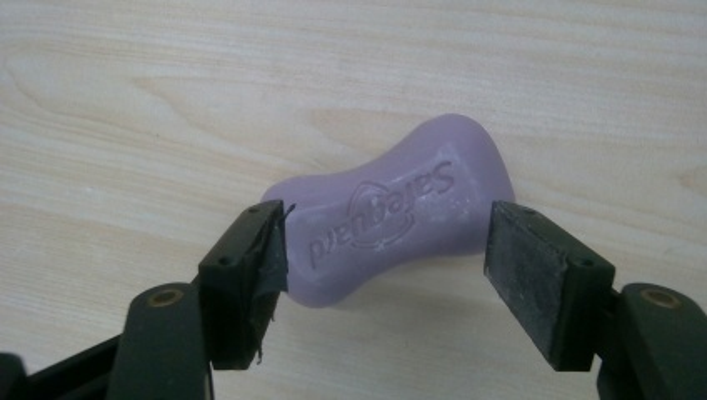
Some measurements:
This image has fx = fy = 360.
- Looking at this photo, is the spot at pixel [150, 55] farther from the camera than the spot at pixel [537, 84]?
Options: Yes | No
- Yes
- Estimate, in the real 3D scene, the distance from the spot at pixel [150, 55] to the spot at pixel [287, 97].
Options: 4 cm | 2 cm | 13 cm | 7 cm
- 7 cm
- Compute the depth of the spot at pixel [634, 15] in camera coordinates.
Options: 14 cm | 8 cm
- 14 cm
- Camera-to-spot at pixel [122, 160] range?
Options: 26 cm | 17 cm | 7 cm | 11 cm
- 17 cm
